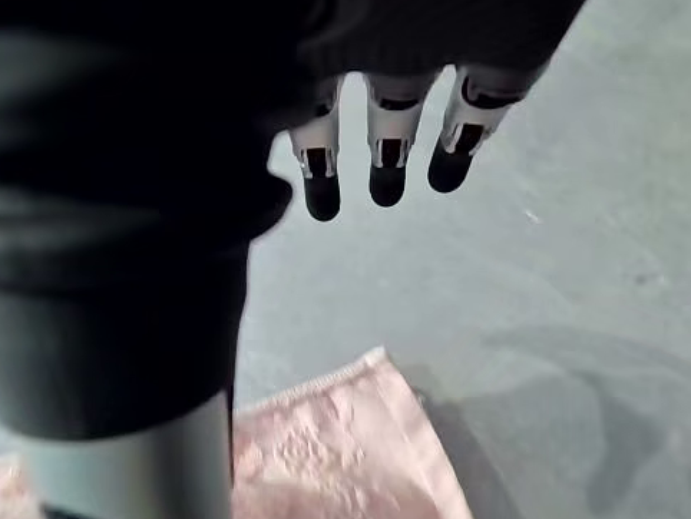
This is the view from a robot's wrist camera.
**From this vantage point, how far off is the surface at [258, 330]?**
0.284 meters

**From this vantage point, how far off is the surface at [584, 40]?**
0.490 meters

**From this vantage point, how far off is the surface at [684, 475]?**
0.312 meters

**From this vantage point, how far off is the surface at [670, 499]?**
0.303 meters

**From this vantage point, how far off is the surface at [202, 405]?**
0.061 meters

